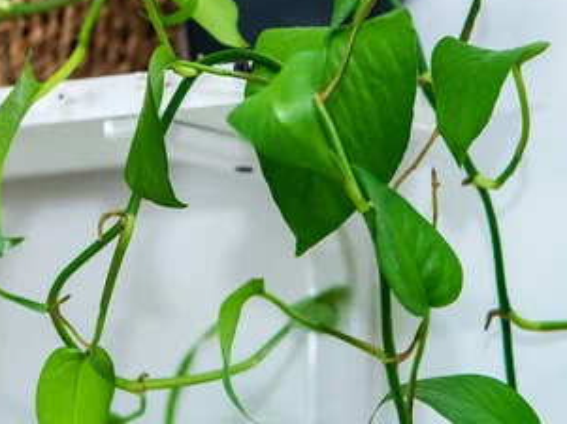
[request] The green leaf at pixel (351, 114) length? Write numbers in words.
[reply] One hundred nineteen millimetres
[request] open gripper how much for the green leaf at pixel (351, 114)? Write numbers in words.
[reply] Seventy-nine millimetres
[request] How far is the green leaf at pixel (351, 114) from me, looking through this camera? Write numbers in words.
[reply] Eight hundred thirty-five millimetres
